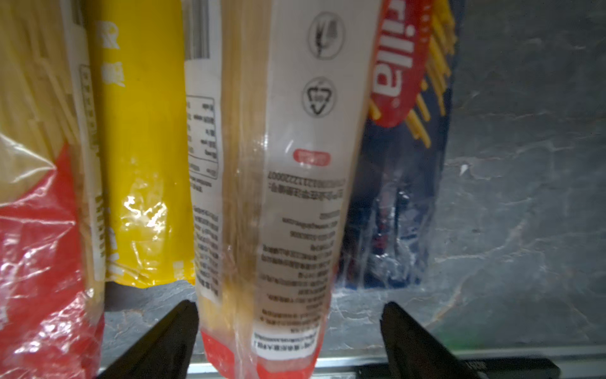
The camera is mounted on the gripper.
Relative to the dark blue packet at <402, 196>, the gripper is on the left.
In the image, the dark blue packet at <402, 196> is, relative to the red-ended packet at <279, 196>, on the right.
